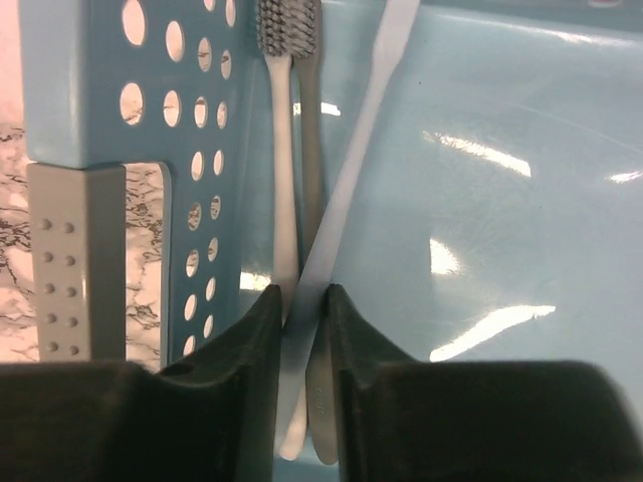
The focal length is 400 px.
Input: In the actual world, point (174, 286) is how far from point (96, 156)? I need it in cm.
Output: My estimate is 5.2 cm.
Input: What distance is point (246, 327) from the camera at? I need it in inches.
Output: Approximately 4.0 in.
